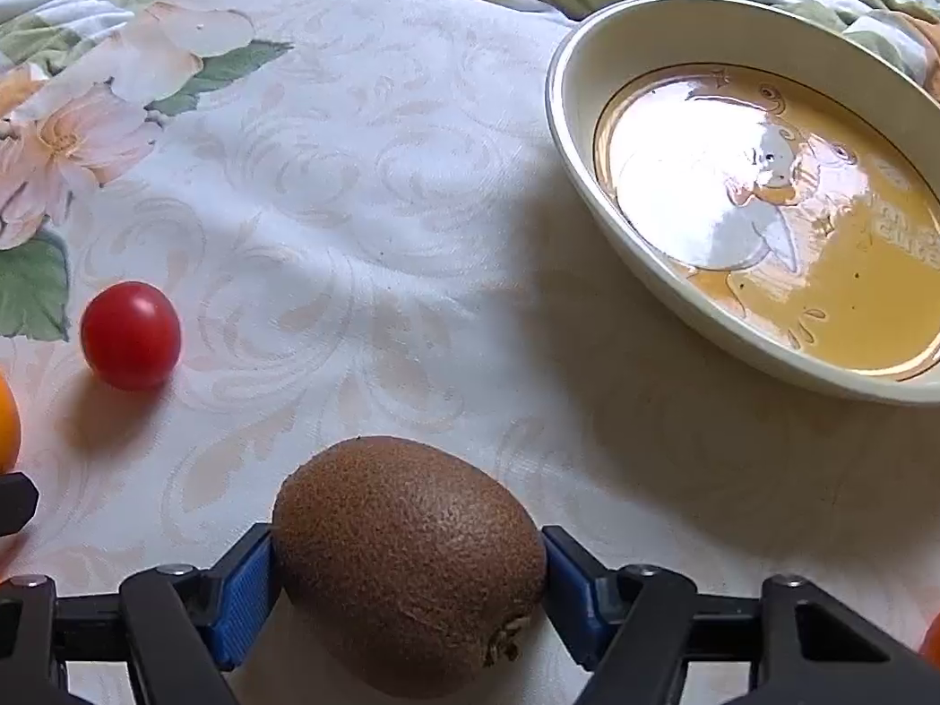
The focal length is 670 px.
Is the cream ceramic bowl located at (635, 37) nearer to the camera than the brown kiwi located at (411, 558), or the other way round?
The brown kiwi.
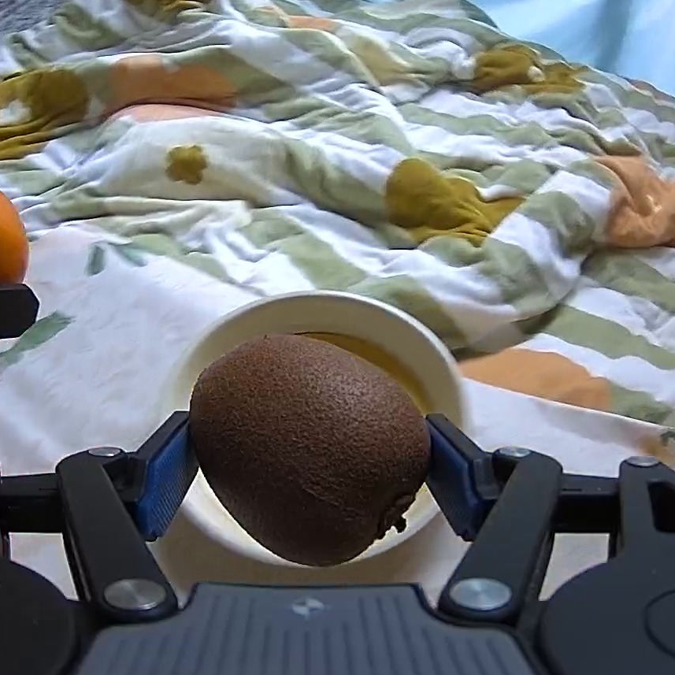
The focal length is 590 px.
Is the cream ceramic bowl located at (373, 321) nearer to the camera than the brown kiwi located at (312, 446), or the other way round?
The brown kiwi.
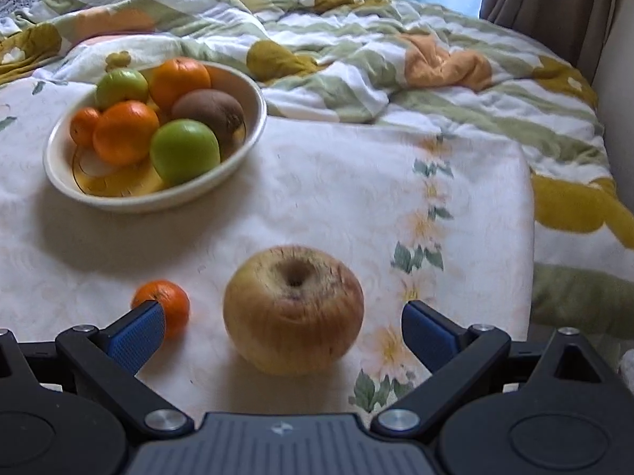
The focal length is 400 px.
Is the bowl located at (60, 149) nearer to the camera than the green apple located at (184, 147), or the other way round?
The green apple.
